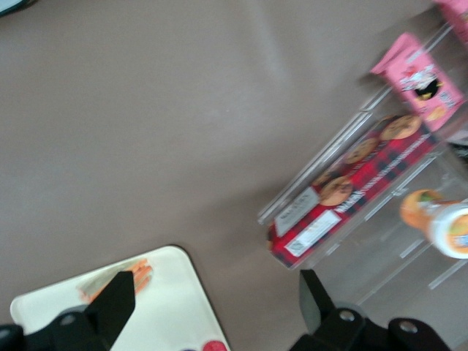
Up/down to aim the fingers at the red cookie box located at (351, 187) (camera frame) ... up
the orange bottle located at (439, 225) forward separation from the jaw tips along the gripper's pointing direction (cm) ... 12.7
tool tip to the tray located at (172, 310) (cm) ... 42.7
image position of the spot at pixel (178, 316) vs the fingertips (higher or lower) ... lower
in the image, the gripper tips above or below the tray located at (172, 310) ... above
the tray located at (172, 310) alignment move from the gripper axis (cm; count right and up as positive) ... [-11.2, -24.1]
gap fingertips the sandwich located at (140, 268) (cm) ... 40.3
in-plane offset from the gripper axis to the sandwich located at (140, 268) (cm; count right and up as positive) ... [-16.7, -15.6]
